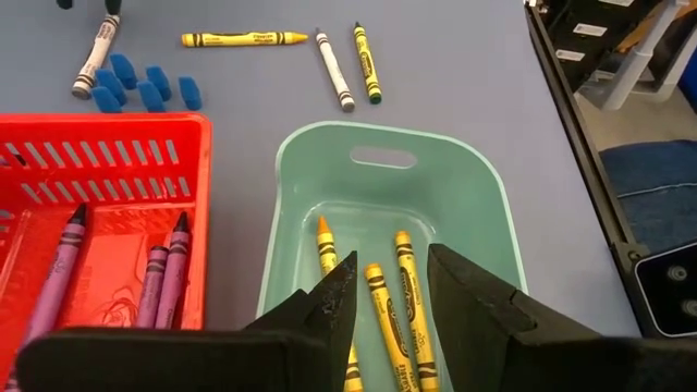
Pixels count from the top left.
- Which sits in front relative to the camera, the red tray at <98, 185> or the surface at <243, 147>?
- the red tray at <98, 185>
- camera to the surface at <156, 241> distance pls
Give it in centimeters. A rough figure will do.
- 18 cm
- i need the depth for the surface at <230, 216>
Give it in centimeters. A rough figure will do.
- 20 cm
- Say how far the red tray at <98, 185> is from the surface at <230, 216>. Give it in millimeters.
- 65 mm
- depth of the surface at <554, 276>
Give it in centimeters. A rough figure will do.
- 21 cm
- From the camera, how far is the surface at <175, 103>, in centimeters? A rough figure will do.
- 23 cm
